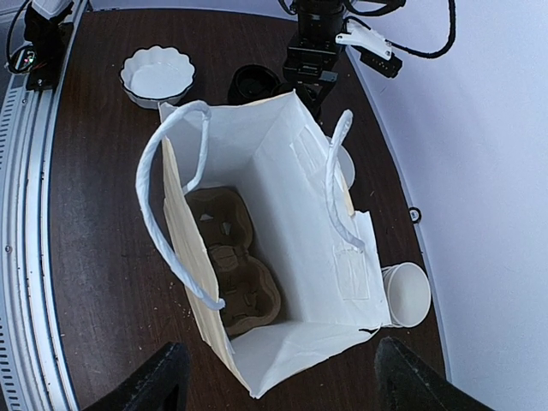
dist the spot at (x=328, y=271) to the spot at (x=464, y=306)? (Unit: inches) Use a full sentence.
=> The actual distance between the spot at (x=328, y=271) and the spot at (x=464, y=306) is close to 18.5 inches.
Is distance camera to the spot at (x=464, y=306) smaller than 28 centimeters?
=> no
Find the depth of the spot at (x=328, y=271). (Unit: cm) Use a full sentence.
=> The spot at (x=328, y=271) has a depth from the camera of 26.9 centimeters.
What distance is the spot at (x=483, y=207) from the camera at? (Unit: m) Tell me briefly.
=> The spot at (x=483, y=207) is at a depth of 0.480 meters.
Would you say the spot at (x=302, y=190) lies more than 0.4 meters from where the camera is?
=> no
